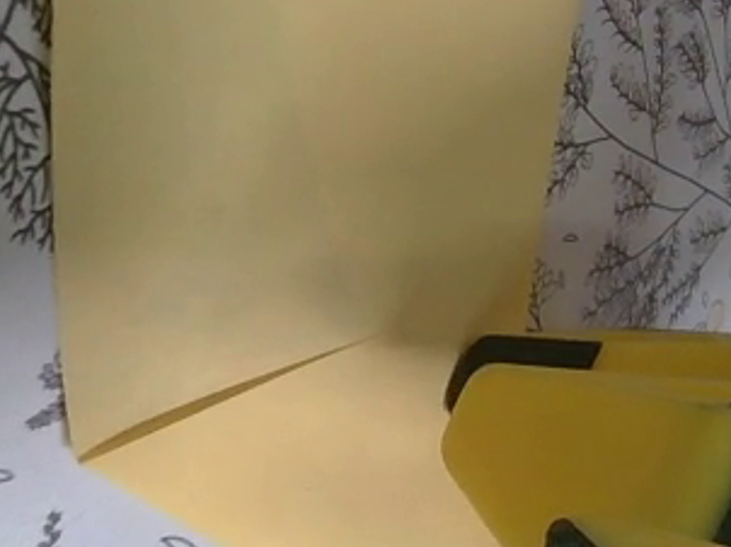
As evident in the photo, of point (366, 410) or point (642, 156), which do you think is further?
point (642, 156)

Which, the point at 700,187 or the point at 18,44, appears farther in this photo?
the point at 700,187

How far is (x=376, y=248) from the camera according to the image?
0.143 m

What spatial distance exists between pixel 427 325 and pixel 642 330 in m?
0.059

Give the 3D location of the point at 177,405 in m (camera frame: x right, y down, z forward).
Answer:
(-0.024, 0.017, 0.121)

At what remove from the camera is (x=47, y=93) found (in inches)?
3.81

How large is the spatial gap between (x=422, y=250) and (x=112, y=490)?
6.1 centimetres

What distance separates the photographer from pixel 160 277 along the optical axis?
114mm

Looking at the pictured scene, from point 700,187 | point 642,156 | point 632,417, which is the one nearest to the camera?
point 632,417

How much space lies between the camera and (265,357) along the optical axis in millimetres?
130

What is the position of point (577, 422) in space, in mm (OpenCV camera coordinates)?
(25, 18, 120)

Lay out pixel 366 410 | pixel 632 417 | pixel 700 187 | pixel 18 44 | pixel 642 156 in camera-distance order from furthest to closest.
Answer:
pixel 700 187 > pixel 642 156 > pixel 366 410 > pixel 632 417 > pixel 18 44

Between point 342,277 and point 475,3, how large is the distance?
0.047 meters

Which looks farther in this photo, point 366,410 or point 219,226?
point 366,410

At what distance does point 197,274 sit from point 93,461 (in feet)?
0.086

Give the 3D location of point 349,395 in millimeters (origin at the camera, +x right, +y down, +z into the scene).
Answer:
(-3, 18, 145)

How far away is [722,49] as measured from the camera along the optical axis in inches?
8.35

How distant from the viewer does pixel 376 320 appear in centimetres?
14.5

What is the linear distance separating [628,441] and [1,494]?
0.073 meters

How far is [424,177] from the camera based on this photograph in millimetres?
147

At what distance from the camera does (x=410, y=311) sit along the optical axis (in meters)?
0.153

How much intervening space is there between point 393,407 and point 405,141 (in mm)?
43

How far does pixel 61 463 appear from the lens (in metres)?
0.111
